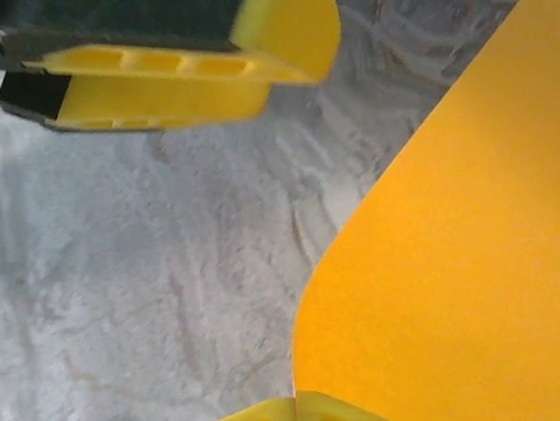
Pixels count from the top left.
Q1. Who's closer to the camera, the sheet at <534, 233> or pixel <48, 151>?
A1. The sheet at <534, 233>.

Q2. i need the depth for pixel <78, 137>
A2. Approx. 29.3 cm.

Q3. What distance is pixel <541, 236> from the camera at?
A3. Approx. 14.9 cm.

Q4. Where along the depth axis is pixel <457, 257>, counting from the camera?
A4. Approx. 15.7 cm.

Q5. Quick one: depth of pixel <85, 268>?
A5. Approx. 25.0 cm.

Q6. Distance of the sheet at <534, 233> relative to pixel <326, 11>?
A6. Approx. 8.7 cm.

